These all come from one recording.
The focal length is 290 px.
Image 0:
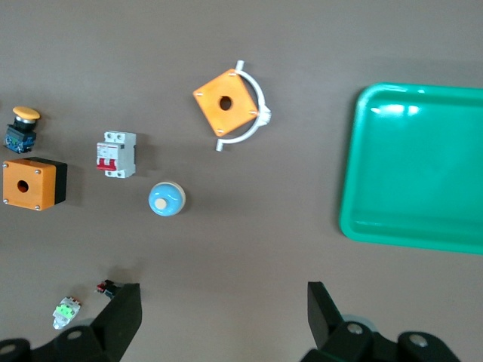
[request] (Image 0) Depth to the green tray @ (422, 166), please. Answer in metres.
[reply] roughly 0.487 meters
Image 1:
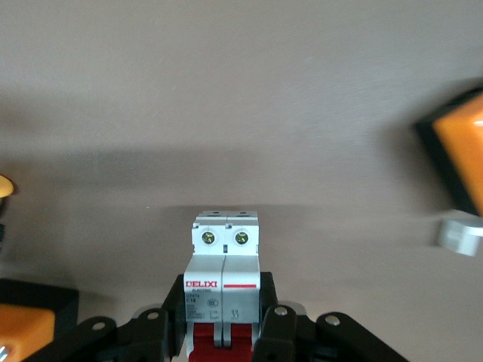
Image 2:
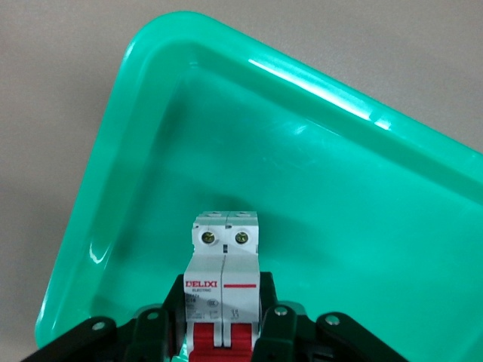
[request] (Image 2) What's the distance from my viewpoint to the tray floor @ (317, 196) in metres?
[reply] roughly 0.200 meters
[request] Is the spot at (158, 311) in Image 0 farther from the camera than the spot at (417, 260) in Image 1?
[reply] yes
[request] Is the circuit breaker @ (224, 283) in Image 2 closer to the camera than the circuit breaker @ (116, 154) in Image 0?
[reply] yes
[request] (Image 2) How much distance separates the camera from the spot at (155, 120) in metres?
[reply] roughly 0.190 meters
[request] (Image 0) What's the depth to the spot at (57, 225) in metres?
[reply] roughly 0.583 meters
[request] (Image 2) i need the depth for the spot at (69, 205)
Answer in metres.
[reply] roughly 0.212 meters
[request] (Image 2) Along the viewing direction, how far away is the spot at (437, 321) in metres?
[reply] roughly 0.220 meters
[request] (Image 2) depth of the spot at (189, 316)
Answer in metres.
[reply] roughly 0.143 meters
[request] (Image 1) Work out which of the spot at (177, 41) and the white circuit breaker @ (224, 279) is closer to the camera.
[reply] the white circuit breaker @ (224, 279)
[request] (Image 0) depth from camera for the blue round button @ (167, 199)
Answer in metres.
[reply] roughly 0.511 meters
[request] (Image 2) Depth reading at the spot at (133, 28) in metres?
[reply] roughly 0.179 meters
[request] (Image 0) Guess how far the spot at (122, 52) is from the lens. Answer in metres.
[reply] roughly 0.497 meters
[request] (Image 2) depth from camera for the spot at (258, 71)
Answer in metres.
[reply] roughly 0.160 meters
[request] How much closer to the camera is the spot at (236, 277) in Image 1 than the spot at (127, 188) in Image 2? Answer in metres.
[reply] 0.059 meters
